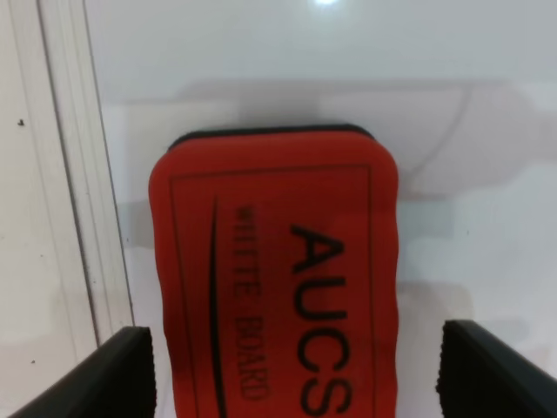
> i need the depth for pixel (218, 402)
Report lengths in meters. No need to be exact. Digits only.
0.12
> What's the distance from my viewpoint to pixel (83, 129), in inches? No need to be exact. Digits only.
5
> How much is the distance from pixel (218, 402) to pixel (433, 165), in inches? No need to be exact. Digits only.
3
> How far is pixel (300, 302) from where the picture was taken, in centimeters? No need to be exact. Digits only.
11
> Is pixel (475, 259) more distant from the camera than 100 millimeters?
yes
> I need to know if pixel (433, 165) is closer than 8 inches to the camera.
yes
